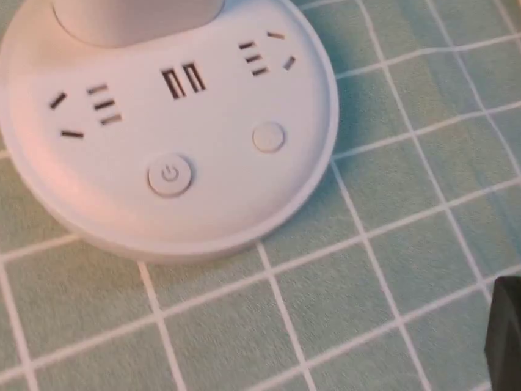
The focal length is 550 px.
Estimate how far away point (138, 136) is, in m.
0.203
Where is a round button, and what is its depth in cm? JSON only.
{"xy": [169, 173], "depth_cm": 20.0}
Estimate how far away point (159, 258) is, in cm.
20.5
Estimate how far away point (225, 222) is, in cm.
20.4
